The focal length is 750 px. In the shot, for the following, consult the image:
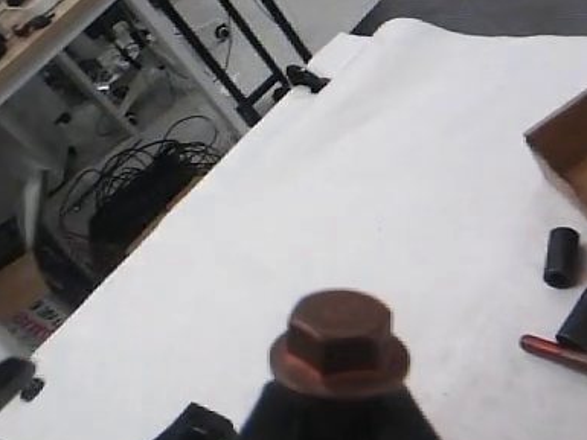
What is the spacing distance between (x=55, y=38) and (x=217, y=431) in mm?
1678

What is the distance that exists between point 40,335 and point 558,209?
6.408 ft

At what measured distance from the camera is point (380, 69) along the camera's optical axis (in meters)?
0.71

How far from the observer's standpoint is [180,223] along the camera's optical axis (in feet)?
2.45

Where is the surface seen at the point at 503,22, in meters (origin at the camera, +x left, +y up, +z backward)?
(-0.191, 0.180, -0.669)

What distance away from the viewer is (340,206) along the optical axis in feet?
2.00

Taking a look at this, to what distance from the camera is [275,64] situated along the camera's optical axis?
2768 millimetres

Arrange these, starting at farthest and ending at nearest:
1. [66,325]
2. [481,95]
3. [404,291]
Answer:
1. [66,325]
2. [481,95]
3. [404,291]

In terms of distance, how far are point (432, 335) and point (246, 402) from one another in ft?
0.46

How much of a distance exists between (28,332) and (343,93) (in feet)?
5.63

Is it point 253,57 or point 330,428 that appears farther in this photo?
point 253,57

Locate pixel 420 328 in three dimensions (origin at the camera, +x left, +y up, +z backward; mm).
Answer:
(-80, -69, -467)

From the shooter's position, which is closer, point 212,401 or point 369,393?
point 369,393

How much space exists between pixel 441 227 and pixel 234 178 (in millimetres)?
282

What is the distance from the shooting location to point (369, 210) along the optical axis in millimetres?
583

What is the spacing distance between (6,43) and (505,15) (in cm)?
151.4

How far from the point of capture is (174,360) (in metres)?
0.59

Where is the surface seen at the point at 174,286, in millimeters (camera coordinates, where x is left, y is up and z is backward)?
(106, -60, -669)

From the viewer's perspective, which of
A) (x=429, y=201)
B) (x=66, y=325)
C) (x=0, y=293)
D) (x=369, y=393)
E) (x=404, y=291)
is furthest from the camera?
(x=0, y=293)

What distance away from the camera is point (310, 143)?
70.7 centimetres

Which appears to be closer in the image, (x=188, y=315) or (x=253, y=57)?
(x=188, y=315)

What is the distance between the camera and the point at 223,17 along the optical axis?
3.44m

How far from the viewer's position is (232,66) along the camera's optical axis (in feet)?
10.17
